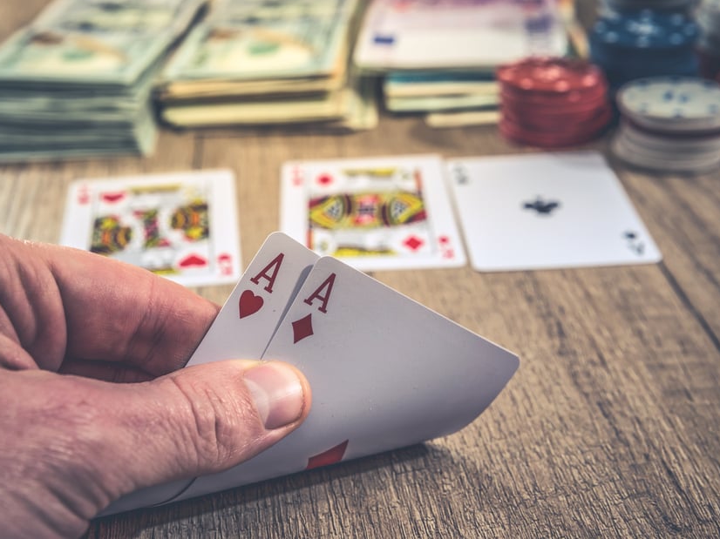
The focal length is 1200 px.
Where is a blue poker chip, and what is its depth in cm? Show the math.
Position in the image: (646, 30)
Opposite edges: (589, 32), (699, 30)
Apparent size = √((699 - 589)² + (32 - 30)²) = 110 px
Real size ≈ 4.0 cm
Distance from the camera = focal length × real size / apparent size = 1200 × 4.0 / 110 = 43.6 cm
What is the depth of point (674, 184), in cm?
39.6
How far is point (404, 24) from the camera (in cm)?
47.9
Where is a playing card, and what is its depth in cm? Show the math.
Position in the image: (370, 374)
Opposite edges: (179, 497), (477, 335)
Apparent size = √((477 - 179)² + (497 - 335)²) = 339 px
Real size ≈ 8.2 cm
Distance from the camera = focal length × real size / apparent size = 1200 × 8.2 / 339 = 29.0 cm
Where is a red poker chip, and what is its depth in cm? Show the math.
Position in the image: (551, 137)
Opposite edges: (501, 133), (598, 135)
Apparent size = √((598 - 501)² + (135 - 133)²) = 97 px
Real size ≈ 3.4 cm
Distance from the camera = focal length × real size / apparent size = 1200 × 3.4 / 97 = 42.1 cm
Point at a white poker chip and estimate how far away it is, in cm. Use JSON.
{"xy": [679, 104], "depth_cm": 40.1}
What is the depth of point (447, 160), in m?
0.416
